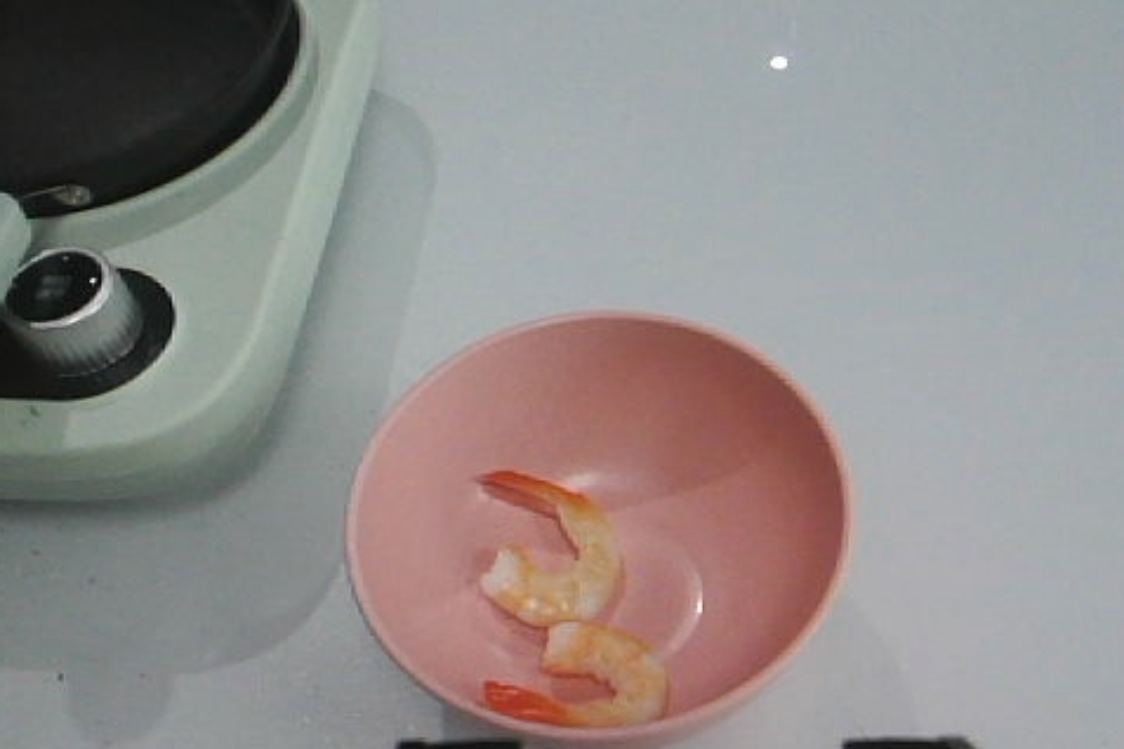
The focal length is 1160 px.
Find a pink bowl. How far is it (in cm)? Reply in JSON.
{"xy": [651, 413], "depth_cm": 35.9}
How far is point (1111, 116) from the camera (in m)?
0.477
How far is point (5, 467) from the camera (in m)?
0.331
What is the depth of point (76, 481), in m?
0.335
